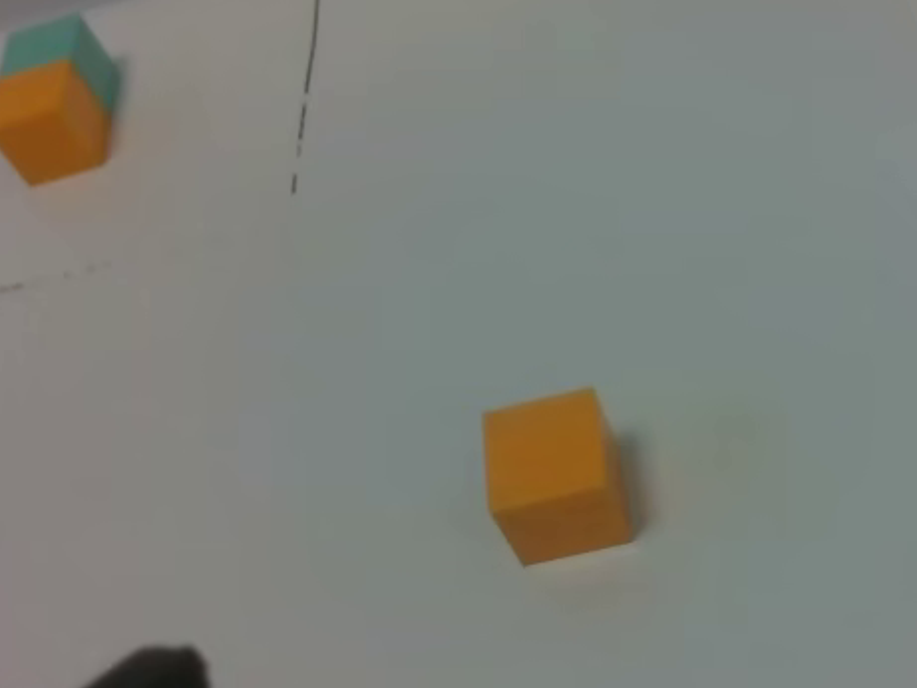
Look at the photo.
camera depth of the orange cube at (557, 474): 38 cm
the orange cube at (557, 474) distance from the template at (48, 104): 37 cm
the orange cube at (557, 474) width (real): 4 cm
